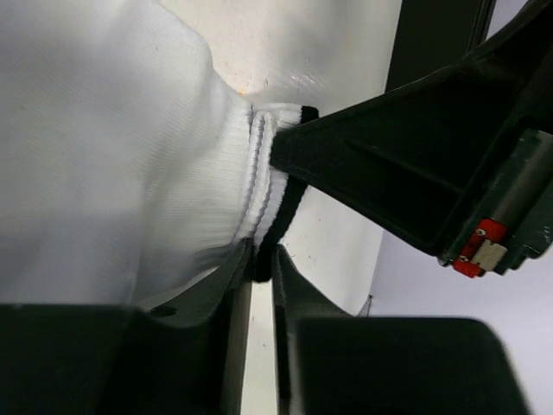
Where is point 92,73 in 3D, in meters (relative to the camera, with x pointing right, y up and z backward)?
(-0.046, 0.034, -0.085)

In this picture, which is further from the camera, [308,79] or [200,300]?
[308,79]

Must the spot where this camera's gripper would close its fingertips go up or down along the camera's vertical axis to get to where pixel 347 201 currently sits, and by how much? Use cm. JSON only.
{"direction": "up", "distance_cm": 2.1}

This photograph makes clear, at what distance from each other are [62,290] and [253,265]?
3.34 inches

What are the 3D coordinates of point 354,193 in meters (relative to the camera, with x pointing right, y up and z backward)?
(0.032, 0.007, -0.137)

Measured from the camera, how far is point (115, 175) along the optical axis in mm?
97

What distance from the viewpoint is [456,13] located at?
341mm

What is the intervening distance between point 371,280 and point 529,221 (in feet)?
2.068

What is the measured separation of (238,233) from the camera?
158 mm

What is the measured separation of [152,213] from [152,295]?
0.032m

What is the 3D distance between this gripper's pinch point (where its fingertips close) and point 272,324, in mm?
111

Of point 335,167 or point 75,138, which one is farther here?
point 335,167

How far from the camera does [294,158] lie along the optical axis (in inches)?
5.70

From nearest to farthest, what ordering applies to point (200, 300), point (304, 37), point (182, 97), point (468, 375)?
point (468, 375) < point (200, 300) < point (182, 97) < point (304, 37)

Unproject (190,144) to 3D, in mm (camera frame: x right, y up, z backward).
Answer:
(-30, 23, -121)

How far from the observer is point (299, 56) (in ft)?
0.602

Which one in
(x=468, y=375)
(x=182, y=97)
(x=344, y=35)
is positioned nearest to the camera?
(x=468, y=375)

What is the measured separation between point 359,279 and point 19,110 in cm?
53.8

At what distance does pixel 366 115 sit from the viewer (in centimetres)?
13.0

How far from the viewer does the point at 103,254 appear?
0.098 meters

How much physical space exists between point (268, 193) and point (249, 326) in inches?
3.72

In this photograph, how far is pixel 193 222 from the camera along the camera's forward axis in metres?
0.133

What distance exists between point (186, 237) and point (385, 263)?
675 millimetres

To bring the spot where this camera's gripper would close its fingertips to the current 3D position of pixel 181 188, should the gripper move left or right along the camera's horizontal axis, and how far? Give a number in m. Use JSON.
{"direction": "left", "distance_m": 0.028}

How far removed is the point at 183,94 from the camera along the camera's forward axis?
0.110m

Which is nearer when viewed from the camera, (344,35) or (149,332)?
(149,332)

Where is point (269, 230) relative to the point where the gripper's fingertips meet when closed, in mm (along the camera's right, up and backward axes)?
(3, 8, -9)
